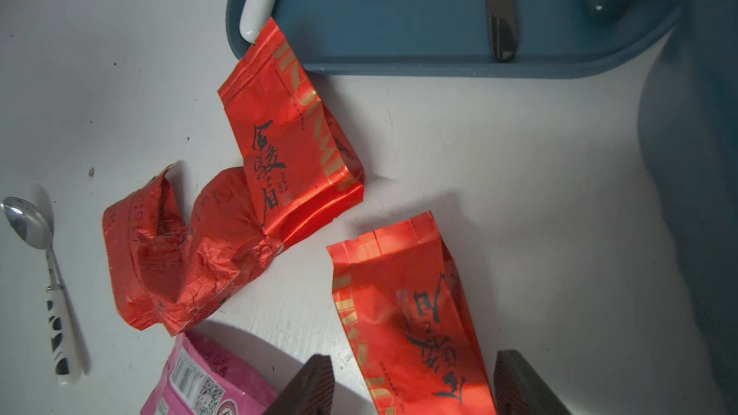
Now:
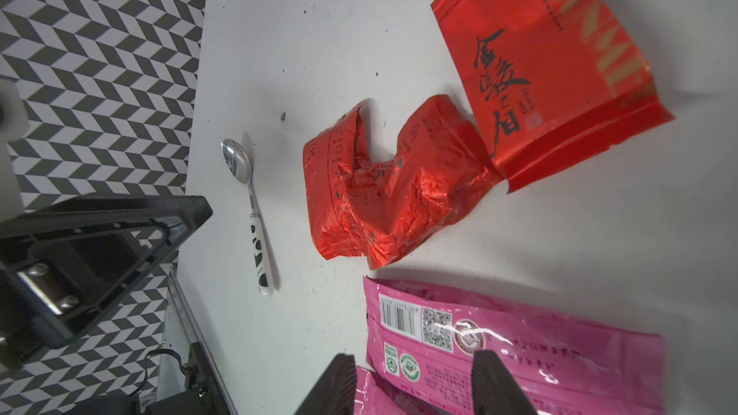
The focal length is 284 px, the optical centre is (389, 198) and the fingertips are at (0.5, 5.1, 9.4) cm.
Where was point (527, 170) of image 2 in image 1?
[291, 235]
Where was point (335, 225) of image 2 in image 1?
[141, 294]
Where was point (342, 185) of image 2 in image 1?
[138, 254]
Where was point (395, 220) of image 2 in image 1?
[182, 288]
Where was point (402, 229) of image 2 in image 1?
[189, 296]
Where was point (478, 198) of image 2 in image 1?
[270, 257]
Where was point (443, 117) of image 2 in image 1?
[235, 188]
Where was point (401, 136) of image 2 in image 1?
[194, 205]
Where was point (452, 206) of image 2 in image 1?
[241, 268]
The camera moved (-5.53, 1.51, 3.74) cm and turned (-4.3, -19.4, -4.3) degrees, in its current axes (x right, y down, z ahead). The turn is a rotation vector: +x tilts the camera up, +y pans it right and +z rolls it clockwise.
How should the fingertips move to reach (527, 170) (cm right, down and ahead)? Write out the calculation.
In image 1: (291, 235)
Lens distortion: small
Without the rotation = (291, 235) rotated by (4.3, 19.4, 4.3) degrees = (389, 208)
Disparity in x = 389 − 527 = -138 px
Pixels from centre = 389 − 389 = 0 px
Depth = (focal length × move right − pixels from centre × move ahead) / disparity = (284 × (-5.53) − 0 × 3.74) / (-138) = (-1570.52 − 0) / (-138) = -1570.52 / (-138) = 11.4 cm
Right of the camera = (x − centre x) × depth / focal length = (527 − 389) × 11.4 / 284 = 5.5 cm
Down from the camera = (y − centre y) × depth / focal length = (170 − 198) × 11.4 / 284 = -1.1 cm
From the fingertips = (right, down, depth) − fingertips = (5.5, -1.1, 11.4) − (0.5, 5.1, 9.4) = (5.0, -6.2, 2.0) cm
Would the fingertips close on that exact spot? no
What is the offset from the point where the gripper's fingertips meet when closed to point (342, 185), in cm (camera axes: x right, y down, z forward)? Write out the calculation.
In image 1: (138, 254)
Lens distortion: small
Without the rotation = (138, 254) rotated by (4.3, 19.4, 4.3) degrees = (273, 211)
Disparity in x = 273 − 342 = -69 px
Pixels from centre = 273 − 389 = -116 px
Depth = (focal length × move right − pixels from centre × move ahead) / disparity = (284 × (-5.53) − (-116) × 3.74) / (-69) = (-1570.52 − (-433.84)) / (-69) = -1136.68 / (-69) = 16.5 cm
Right of the camera = (x − centre x) × depth / focal length = (342 − 389) × 16.5 / 284 = -2.7 cm
Down from the camera = (y − centre y) × depth / focal length = (185 − 198) × 16.5 / 284 = -0.8 cm
From the fingertips = (right, down, depth) − fingertips = (-2.7, -0.8, 16.5) − (0.5, 5.1, 9.4) = (-3.2, -5.9, 7.1) cm
Would the fingertips close on that exact spot? no
